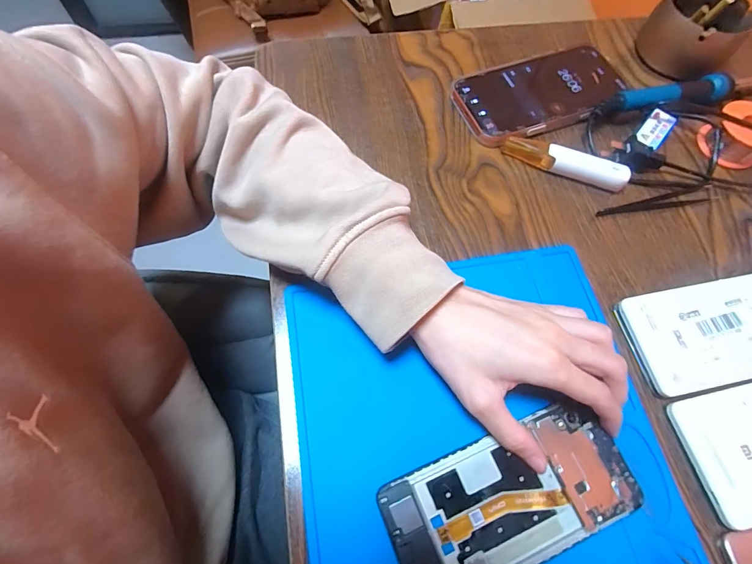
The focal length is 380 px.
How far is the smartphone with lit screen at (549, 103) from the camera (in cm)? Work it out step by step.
Opposite edges: (461, 117), (618, 74)
Actual span across the line of sight: about 15.6 cm
Span in the image = sqrt((618 - 461)^2 + (117 - 74)^2) = 163 px
Distance = focal length * actual span / span in the image = 380 * 15.6 / 163 = 36.4 cm
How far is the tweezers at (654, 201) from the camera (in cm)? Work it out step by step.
Opposite edges: (595, 214), (706, 188)
Actual span across the line of sight: about 9.7 cm
Span in the image = sqrt((706 - 595)^2 + (214 - 188)^2) = 114 px
Distance = focal length * actual span / span in the image = 380 * 9.7 / 114 = 32.3 cm
